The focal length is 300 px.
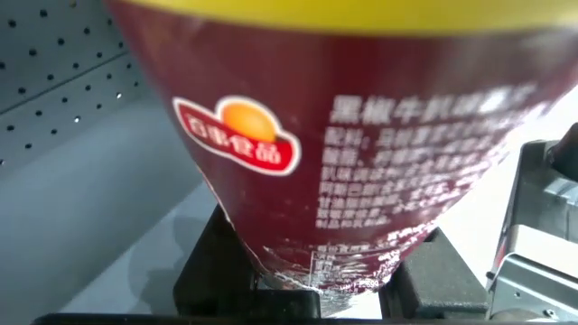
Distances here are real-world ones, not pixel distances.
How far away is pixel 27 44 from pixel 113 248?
18.6 centimetres

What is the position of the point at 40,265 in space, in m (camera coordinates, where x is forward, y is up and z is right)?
(0.214, -0.073, -0.183)

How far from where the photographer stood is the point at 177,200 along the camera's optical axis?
0.862 feet

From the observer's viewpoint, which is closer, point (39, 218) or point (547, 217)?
point (39, 218)

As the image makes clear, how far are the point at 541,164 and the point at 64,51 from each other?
59.8 centimetres

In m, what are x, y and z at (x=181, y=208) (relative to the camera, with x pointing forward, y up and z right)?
(0.256, -0.037, -0.093)

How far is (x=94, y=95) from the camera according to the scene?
307 millimetres

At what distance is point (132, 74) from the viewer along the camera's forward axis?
1.093 ft

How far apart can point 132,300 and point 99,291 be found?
24 millimetres

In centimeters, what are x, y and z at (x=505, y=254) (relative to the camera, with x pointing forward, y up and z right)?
(34.6, -10.4, 25.6)

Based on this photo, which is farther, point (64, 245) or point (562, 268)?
point (562, 268)

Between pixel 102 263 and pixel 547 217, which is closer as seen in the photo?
pixel 102 263

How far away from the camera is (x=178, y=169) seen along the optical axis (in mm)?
289

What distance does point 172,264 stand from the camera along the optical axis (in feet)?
0.731

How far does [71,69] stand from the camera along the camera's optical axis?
0.279 meters

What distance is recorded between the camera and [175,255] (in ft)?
0.747

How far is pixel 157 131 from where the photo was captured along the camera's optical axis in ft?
1.049

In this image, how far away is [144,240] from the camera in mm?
234

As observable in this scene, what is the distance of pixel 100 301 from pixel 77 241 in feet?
0.188

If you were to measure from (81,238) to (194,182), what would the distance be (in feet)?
0.322

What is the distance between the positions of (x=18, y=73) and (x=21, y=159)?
0.080m
